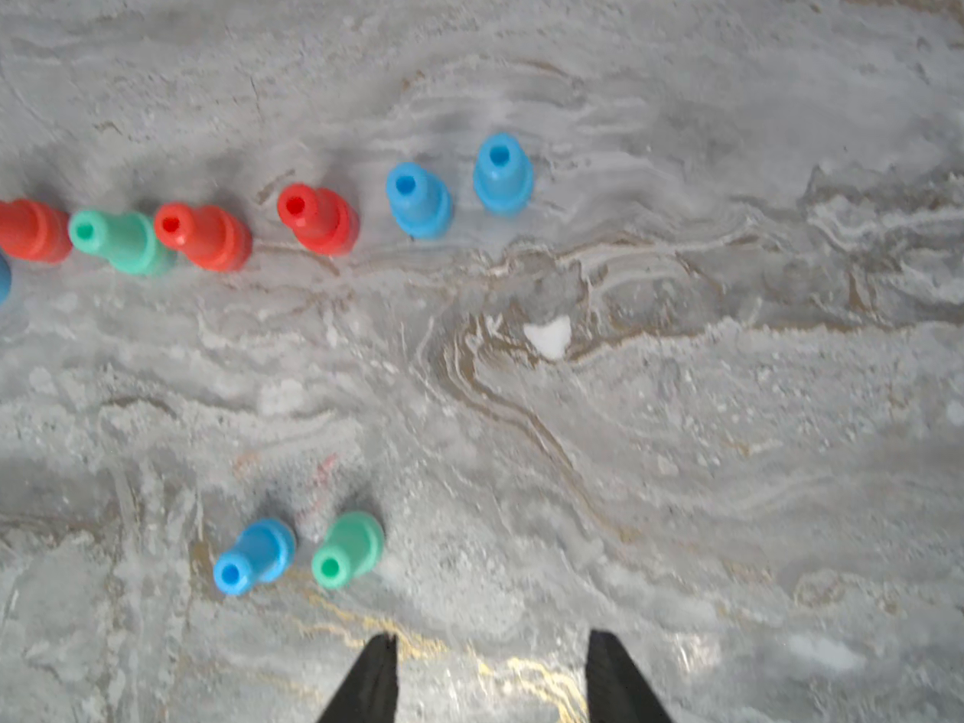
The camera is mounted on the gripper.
the green stamp at (347,550) lateral side relative to the gripper:
Left.
the blue stamp at (255,557) forward separation from the fingertips along the approach axis:
10.0 cm.
left or right from the fingertips to the blue stamp at (255,557):
Left.
